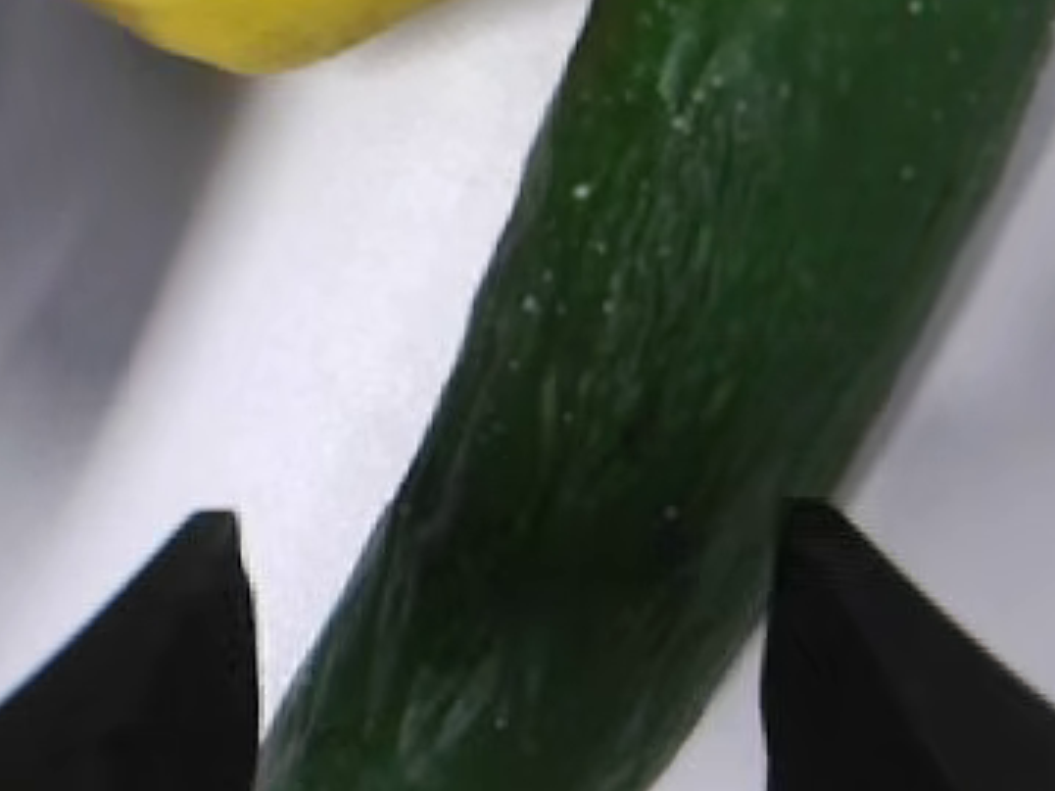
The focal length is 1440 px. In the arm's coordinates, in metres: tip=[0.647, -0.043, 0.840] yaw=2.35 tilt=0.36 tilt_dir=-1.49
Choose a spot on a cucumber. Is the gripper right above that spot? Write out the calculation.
Cucumber: at (794, 89)
Spot straight below the gripper: (545, 531)
Gap right in the picture: about 0.021 m
Gap up in the picture: about 0.043 m
Picture right, in the arm's axes = (cos(yaw), sin(yaw)) = (cos(2.35), sin(2.35)) = (-0.703, 0.711)
Picture up, in the arm's axes = (-sin(yaw), cos(yaw)) = (-0.711, -0.703)
Move = gap right * picture right + gap up * picture up = 0.021 * (-0.703, 0.711) + 0.043 * (-0.711, -0.703) = (-0.045, -0.015) m
Goal = tip + move = (0.647, -0.043) + (-0.045, -0.015) = (0.602, -0.058) m
Length of the move = sqrt((-0.045)^2 + (-0.015)^2) = 0.047 m
Lined up (within 0.02 m)? 0.047 >= 0.02, so no
